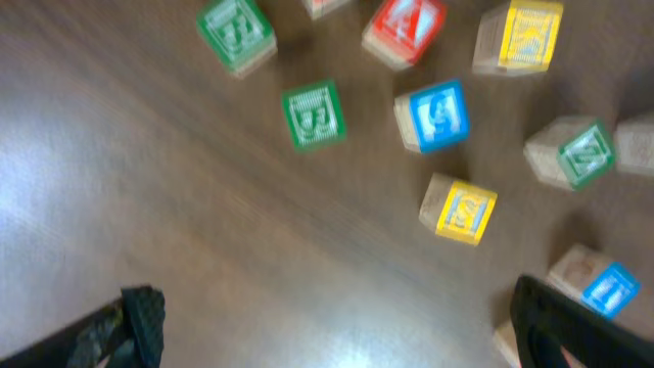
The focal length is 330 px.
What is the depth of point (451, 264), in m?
0.239
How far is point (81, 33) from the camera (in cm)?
19.2
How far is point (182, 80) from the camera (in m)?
0.201
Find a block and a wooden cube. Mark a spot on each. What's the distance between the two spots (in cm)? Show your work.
Block: pixel (518, 27), depth ≈ 17.8 cm
Wooden cube: pixel (568, 151), depth ≈ 19.5 cm
Difference in the image plane ≈ 7.7 cm
Depth difference = 19.5 - 17.8 = 1.7 cm
Straight-line distance = √(difference in the image plane² + depth difference²) = √(7.7² + 1.7²) = 7.9 cm
